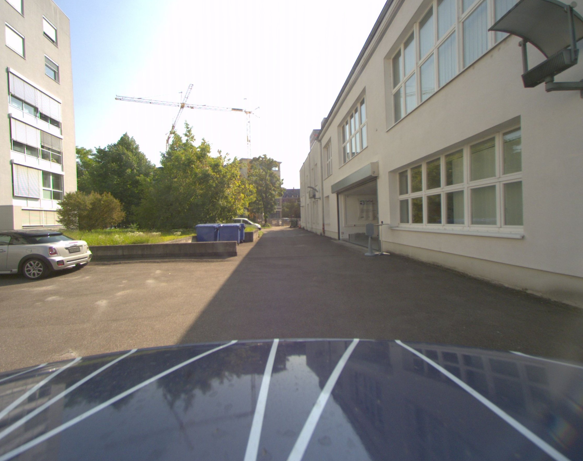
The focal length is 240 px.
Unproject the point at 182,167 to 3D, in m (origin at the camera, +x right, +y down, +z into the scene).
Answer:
(-7.85, -4.51, 16.32)

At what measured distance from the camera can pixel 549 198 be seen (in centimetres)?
394

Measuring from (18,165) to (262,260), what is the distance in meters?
19.2

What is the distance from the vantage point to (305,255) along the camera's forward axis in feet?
34.4

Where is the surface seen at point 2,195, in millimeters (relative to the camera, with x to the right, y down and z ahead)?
(-18467, -2260, 13817)

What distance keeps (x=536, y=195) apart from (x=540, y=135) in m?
0.95

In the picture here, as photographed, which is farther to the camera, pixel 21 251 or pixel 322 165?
pixel 322 165

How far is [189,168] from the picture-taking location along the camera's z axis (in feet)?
55.6

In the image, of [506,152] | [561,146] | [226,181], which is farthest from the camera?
[226,181]

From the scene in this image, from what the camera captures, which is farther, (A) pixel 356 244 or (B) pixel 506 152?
(A) pixel 356 244

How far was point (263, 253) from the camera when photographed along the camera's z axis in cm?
1139

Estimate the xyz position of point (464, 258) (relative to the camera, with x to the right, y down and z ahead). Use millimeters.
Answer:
(3915, 623, 5697)

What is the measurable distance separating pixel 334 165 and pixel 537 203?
1306 cm

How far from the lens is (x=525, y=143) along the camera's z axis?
4198mm

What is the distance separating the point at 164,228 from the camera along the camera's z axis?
16.5 m

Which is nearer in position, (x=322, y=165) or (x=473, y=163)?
(x=473, y=163)

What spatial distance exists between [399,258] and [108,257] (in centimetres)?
1082

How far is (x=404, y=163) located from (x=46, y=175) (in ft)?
93.4

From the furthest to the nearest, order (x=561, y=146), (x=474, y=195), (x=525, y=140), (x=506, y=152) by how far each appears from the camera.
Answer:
1. (x=474, y=195)
2. (x=506, y=152)
3. (x=525, y=140)
4. (x=561, y=146)

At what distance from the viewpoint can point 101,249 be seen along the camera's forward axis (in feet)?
28.4

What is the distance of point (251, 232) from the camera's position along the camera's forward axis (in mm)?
16571

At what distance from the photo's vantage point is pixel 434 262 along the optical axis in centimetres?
680

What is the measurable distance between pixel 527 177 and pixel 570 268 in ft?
4.96
